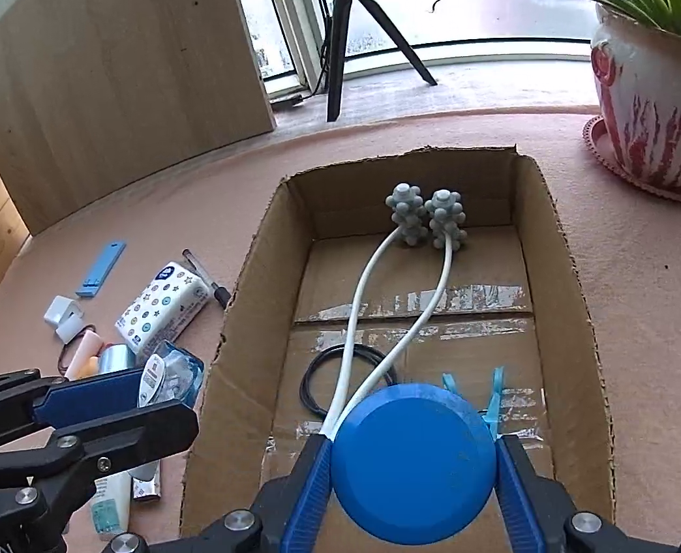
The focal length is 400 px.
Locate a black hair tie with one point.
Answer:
[315,387]

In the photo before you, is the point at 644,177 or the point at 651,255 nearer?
the point at 651,255

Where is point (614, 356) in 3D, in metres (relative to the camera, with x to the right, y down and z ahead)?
(0.158, 0.042, 0.190)

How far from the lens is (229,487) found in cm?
17.3

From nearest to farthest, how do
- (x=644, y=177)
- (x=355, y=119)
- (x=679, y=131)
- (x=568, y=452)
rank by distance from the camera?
(x=568, y=452)
(x=679, y=131)
(x=644, y=177)
(x=355, y=119)

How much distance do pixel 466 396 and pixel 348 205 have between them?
0.520ft

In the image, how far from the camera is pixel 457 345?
0.222m

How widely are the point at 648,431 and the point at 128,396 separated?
0.834ft

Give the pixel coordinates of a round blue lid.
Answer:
(413, 465)

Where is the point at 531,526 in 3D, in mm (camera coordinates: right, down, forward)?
(38, 51, 64)

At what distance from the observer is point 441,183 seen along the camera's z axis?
263 millimetres

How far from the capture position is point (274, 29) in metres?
0.533

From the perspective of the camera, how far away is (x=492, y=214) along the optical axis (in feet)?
0.883

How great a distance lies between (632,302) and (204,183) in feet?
1.474

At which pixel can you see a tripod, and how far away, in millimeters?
(344, 28), 414 millimeters

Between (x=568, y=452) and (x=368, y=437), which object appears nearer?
(x=368, y=437)

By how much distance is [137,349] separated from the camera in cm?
27.2

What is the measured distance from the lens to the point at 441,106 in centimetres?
43.7

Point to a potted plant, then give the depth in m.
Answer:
(677, 103), 0.185 m

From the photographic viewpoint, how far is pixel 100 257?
42.9cm

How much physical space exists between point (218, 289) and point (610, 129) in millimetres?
354
